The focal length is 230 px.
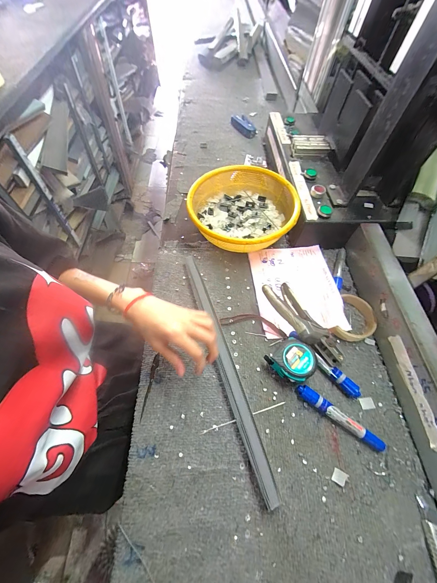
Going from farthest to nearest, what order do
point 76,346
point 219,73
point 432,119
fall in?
point 219,73 → point 432,119 → point 76,346

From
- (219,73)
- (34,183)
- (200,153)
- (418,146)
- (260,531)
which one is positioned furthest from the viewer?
(219,73)

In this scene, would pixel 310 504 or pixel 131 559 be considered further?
pixel 310 504

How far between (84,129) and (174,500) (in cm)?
131.5

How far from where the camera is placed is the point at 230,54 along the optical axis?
92.9 centimetres

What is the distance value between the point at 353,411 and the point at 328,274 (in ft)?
0.818

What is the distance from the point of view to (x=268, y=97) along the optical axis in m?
0.845

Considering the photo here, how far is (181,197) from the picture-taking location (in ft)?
1.938

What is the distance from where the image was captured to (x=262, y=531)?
0.289m

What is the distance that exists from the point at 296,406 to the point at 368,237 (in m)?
0.342

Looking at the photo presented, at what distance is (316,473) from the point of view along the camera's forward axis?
12.62 inches

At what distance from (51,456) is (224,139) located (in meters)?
0.821

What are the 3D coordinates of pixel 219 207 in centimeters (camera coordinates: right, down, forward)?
(0.3, -19.7, 54.5)

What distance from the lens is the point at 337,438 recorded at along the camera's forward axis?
1.128ft

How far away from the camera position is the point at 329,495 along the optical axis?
310mm

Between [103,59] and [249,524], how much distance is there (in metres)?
1.737

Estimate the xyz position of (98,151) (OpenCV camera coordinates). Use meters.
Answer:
(-0.617, -0.718, 1.186)

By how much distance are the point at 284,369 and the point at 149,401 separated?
21.5cm

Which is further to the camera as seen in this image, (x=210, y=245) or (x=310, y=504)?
(x=210, y=245)

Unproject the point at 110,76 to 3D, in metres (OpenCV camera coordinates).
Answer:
(-0.548, -1.092, 1.172)

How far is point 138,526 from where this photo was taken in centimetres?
28.6

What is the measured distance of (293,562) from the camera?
27.6 centimetres
